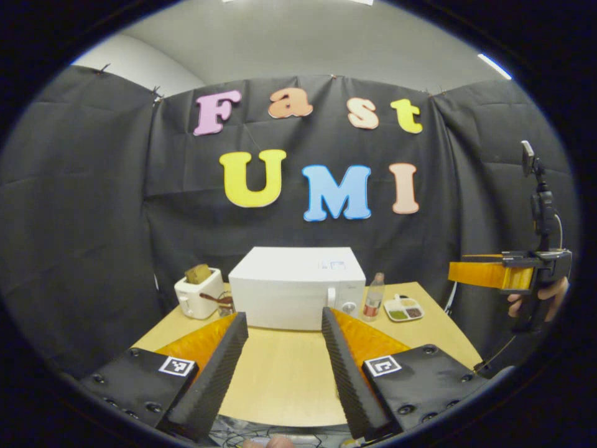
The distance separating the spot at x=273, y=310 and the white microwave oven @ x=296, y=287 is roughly 5 inches.
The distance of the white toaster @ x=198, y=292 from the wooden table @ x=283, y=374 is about 17 inches.
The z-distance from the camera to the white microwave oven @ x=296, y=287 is 22 inches.
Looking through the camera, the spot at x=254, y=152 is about 38 inches away.
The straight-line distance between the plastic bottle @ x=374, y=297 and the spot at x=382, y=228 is 21 inches.
